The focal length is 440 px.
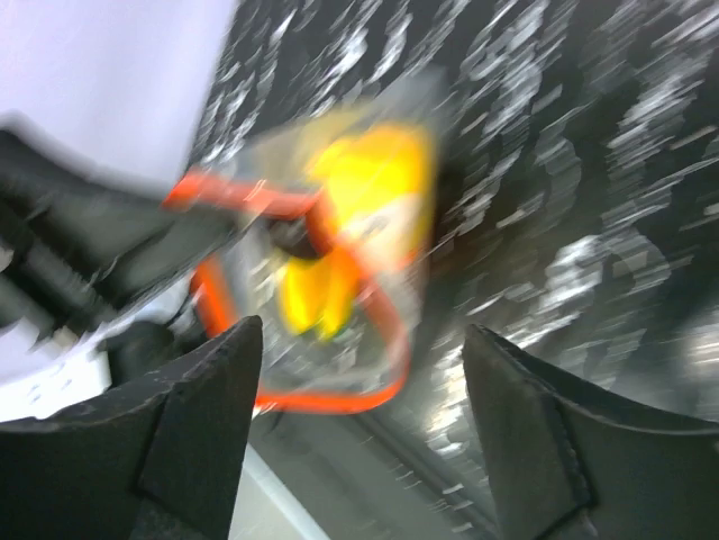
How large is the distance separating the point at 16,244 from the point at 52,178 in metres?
0.03

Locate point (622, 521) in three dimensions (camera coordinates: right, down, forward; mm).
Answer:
(37, 35, 62)

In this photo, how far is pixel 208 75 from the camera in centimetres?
61.2

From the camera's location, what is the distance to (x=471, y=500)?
1.165ft

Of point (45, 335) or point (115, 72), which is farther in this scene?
point (115, 72)

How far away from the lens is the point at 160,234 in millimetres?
211

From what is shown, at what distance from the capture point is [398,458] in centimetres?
39.6

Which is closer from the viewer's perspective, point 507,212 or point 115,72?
point 507,212

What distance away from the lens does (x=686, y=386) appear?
0.27 metres

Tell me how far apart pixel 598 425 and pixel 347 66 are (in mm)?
463

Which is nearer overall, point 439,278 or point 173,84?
point 439,278

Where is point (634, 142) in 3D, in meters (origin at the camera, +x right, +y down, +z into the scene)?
(0.186, -0.091, 0.299)

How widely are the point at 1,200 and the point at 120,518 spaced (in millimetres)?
174

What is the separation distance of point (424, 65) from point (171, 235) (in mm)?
297

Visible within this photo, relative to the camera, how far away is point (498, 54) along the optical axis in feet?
1.18

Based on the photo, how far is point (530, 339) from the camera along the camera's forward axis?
1.091 feet

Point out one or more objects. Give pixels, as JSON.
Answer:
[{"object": "bag", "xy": [337, 248]}]

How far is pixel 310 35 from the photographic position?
49.4cm
